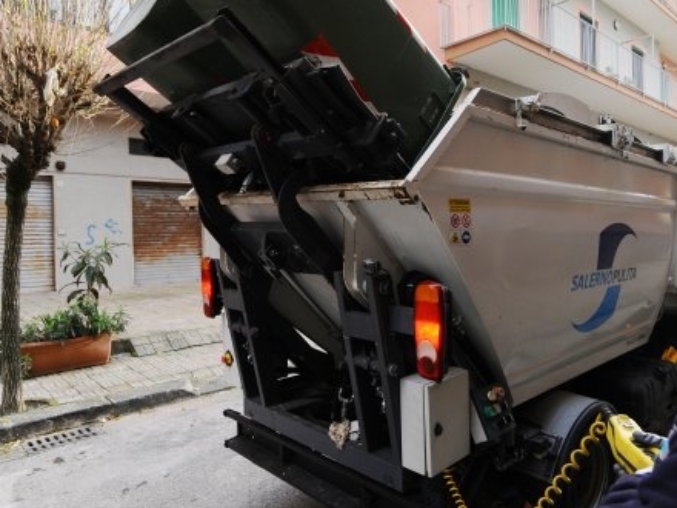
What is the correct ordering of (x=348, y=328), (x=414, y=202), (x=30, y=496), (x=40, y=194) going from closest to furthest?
(x=414, y=202)
(x=348, y=328)
(x=30, y=496)
(x=40, y=194)

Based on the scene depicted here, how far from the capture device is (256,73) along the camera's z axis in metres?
2.13

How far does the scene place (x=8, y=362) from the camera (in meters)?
5.89

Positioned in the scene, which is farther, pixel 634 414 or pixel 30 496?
pixel 30 496

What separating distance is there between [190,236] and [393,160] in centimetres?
1432

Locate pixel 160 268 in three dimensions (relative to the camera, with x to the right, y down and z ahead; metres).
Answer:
(-4.43, 0.37, 15.48)

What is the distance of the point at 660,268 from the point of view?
12.8ft

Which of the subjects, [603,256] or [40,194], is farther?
[40,194]

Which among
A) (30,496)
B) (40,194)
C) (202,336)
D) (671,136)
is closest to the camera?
(30,496)

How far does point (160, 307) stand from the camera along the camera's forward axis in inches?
465

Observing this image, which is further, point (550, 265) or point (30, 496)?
point (30, 496)

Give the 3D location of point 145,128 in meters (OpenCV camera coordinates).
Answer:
(-0.89, -0.59, 2.88)

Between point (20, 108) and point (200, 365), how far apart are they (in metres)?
3.63

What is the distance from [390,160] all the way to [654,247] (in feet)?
8.51

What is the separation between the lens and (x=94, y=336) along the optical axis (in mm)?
7585

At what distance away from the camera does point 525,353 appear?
269 cm

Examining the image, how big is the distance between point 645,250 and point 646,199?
349mm

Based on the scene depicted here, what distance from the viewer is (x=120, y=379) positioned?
278 inches

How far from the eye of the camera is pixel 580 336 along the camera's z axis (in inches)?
122

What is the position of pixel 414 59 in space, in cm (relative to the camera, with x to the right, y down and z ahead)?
(31, -78, 227)

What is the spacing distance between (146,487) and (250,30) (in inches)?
132

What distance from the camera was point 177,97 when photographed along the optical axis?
8.93ft

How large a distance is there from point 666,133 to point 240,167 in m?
17.5
